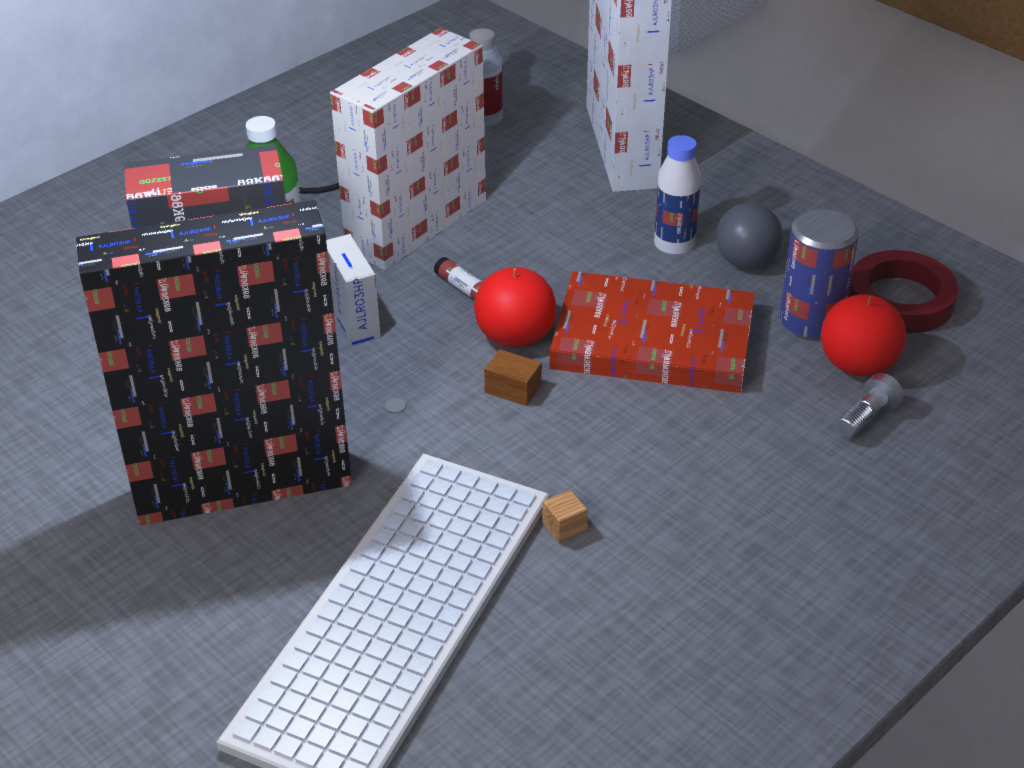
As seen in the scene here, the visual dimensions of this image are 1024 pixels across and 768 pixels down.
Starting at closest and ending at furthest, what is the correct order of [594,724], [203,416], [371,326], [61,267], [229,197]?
1. [594,724]
2. [203,416]
3. [229,197]
4. [371,326]
5. [61,267]

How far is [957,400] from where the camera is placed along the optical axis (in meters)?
1.544

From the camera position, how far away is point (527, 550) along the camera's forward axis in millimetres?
1399

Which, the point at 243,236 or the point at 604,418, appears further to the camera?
the point at 604,418

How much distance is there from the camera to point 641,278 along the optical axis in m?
1.695

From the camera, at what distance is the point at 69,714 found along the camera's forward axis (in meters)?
1.269

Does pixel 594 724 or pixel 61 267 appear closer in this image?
pixel 594 724

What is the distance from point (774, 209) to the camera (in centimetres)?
178.9

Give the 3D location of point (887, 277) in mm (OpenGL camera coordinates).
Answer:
(405, 115, -1691)

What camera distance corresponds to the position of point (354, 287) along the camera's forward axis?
61.71 inches

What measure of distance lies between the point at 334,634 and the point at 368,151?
543 mm

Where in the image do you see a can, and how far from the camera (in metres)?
(817, 269), 1.553 metres

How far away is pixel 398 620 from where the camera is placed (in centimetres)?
131.8

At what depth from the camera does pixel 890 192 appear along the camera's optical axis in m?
2.915

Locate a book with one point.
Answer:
(653, 331)

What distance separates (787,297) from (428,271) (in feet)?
1.275

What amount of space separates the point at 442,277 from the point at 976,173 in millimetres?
1615

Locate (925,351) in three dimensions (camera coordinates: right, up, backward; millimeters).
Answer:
(422, 33, -1601)

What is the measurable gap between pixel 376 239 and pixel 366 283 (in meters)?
0.129
